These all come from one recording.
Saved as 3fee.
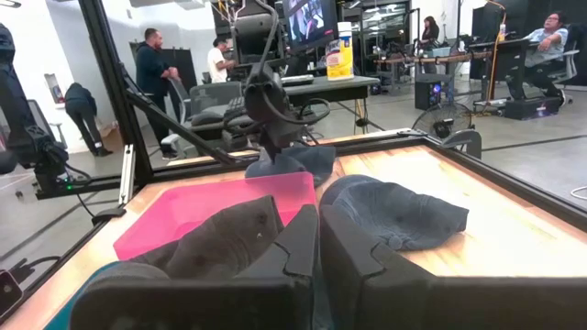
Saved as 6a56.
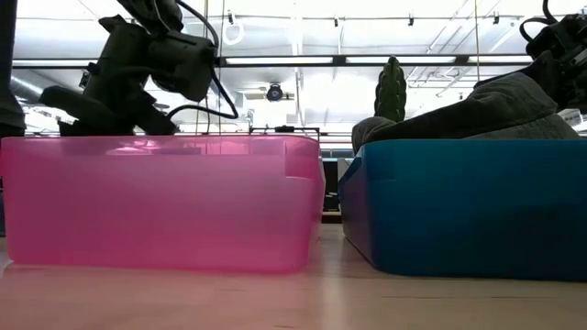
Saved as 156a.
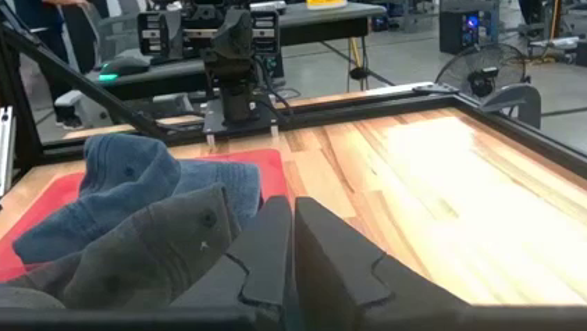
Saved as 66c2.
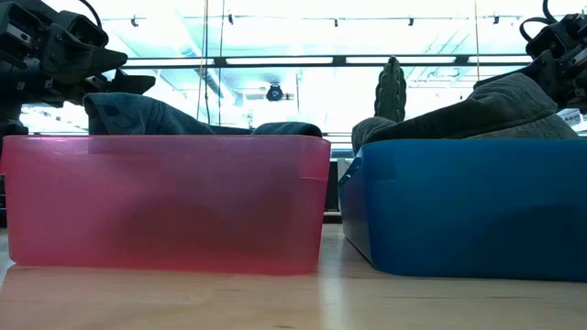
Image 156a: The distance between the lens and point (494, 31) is three hundred forty-nine centimetres.
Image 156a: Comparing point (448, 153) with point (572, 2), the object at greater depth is point (572, 2).
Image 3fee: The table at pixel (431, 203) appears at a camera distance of forty centimetres.
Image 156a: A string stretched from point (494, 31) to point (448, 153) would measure three hundred thirty-two centimetres.
